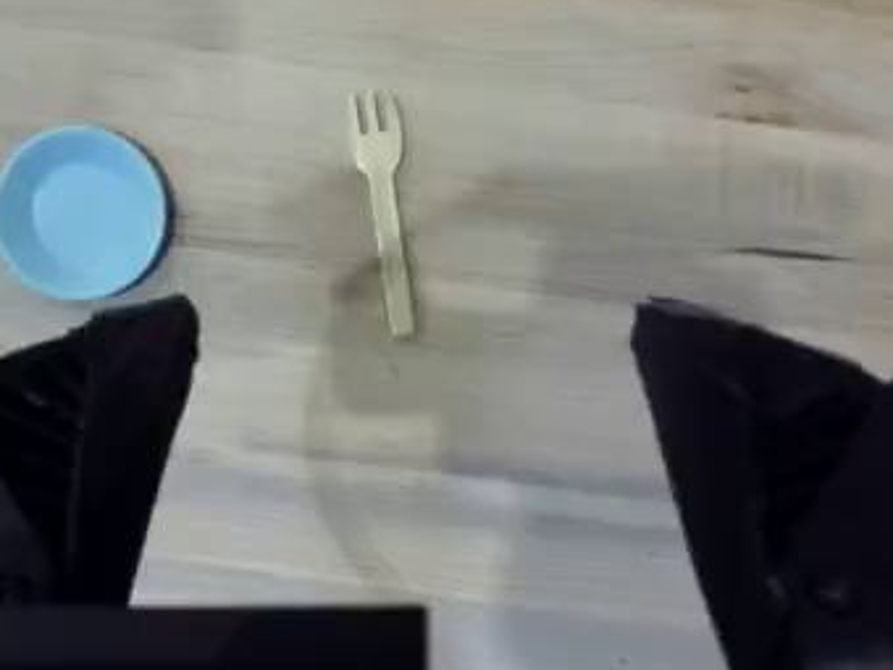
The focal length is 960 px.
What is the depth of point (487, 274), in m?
0.444
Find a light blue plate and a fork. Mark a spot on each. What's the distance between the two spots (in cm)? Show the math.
Light blue plate: pixel (80, 203), depth ≈ 43.7 cm
Fork: pixel (379, 127), depth ≈ 44.0 cm
Offset in the image plane ≈ 14.1 cm
Depth offset = 44.0 − 43.7 = 0.3 cm
Distance = √(offset in the image plane² + depth offset²) = √(14.1² + 0.3²) = 14.1 cm
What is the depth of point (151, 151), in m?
0.442
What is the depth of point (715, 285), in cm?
44.4
